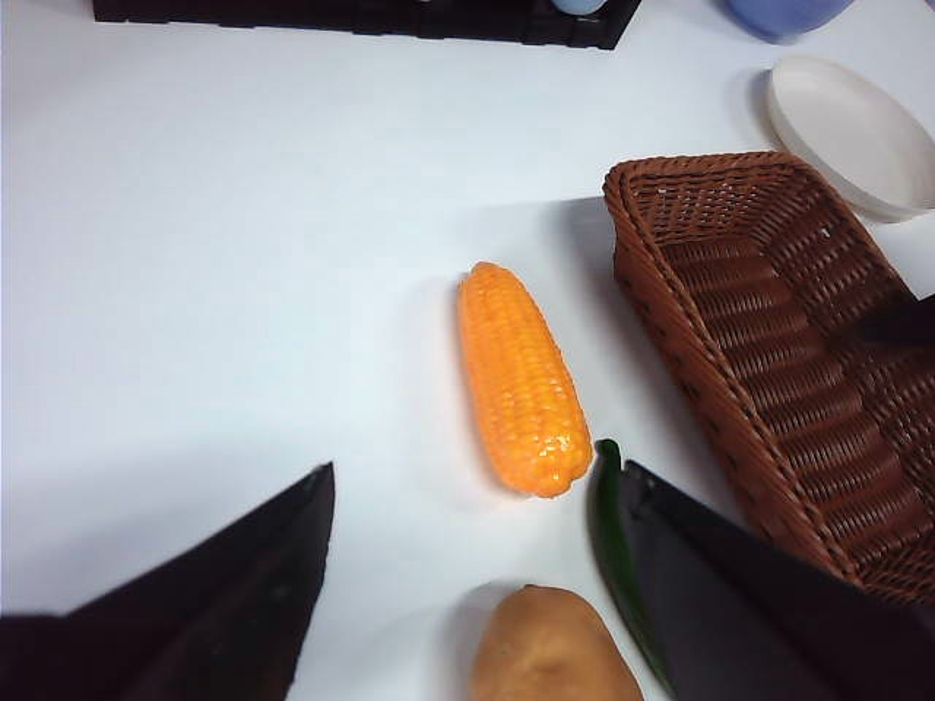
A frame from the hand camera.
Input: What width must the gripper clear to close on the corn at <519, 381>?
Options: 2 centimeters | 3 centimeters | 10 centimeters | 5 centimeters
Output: 5 centimeters
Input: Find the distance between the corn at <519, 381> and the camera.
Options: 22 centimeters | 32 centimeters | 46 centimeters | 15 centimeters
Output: 32 centimeters
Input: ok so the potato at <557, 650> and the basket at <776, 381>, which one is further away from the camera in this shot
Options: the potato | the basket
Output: the basket
